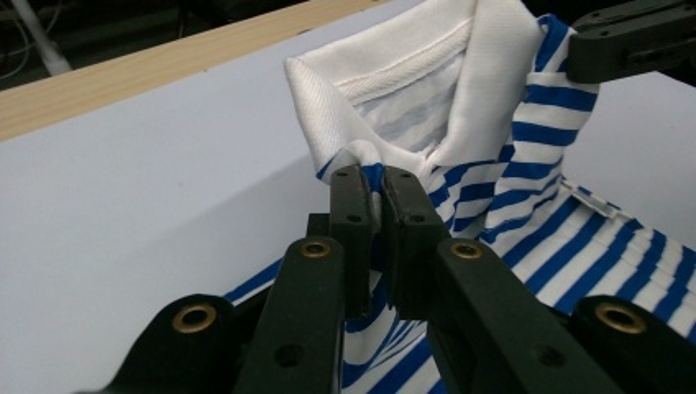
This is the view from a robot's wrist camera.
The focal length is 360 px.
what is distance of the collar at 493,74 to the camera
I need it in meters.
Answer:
0.16 m
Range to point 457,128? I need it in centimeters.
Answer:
16 cm
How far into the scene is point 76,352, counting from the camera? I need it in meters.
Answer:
0.17 m
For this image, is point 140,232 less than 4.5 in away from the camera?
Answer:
No
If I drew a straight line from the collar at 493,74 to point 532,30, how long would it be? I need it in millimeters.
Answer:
24 mm
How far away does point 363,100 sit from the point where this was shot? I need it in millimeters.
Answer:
134 mm
